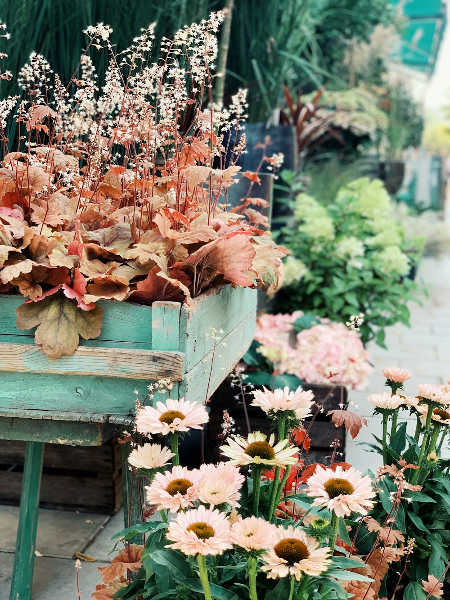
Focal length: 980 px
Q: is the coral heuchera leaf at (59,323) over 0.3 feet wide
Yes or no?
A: yes
